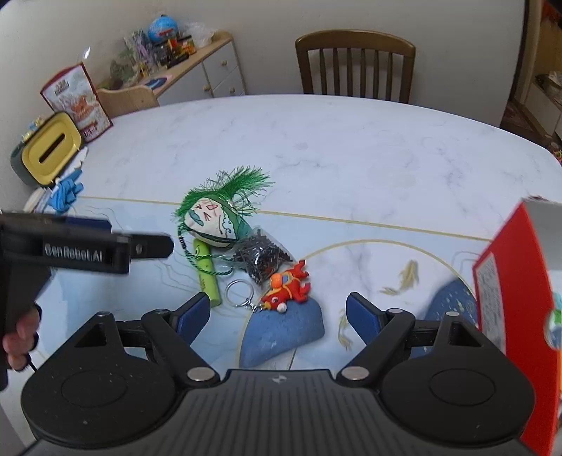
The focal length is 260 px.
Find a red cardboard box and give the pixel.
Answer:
(509, 280)

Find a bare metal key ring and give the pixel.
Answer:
[239, 293]

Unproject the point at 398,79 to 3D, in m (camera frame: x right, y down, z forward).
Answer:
(0.476, -0.610, 0.825)

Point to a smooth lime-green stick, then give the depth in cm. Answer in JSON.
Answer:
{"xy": [207, 276], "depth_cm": 25.6}

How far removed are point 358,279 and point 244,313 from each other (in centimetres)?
11.4

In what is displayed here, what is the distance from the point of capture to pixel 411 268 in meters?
0.24

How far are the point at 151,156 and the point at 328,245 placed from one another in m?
0.37

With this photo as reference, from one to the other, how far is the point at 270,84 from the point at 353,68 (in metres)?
0.40

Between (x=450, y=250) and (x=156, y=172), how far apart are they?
17.40 inches

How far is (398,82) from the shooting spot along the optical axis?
83.4 cm

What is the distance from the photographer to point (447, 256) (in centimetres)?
24.0

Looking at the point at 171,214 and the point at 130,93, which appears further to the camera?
the point at 130,93

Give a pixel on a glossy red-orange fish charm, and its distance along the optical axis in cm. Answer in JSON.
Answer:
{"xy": [288, 287], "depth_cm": 23.7}

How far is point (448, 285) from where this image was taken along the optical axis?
222 mm

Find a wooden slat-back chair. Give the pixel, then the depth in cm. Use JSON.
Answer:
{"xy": [355, 40], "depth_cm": 73.9}

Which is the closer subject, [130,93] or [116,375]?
[116,375]

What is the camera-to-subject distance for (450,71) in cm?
77.4

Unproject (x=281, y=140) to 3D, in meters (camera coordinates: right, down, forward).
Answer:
(0.005, -0.146, 0.391)

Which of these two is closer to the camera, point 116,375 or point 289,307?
point 116,375

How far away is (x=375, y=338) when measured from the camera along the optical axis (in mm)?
73

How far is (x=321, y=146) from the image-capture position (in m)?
0.37

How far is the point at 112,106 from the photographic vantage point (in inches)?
23.56
